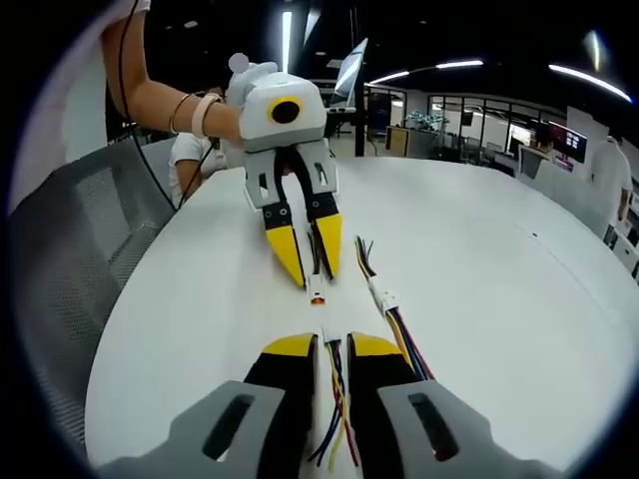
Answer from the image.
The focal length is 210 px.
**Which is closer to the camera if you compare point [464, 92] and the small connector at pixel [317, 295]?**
Closer: the small connector at pixel [317, 295]

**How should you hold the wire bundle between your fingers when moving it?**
Gently, without yanking the wires.

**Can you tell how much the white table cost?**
No, I can't tell the table's price from the photo.

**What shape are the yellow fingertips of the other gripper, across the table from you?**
They are tapered, narrowing to a point.

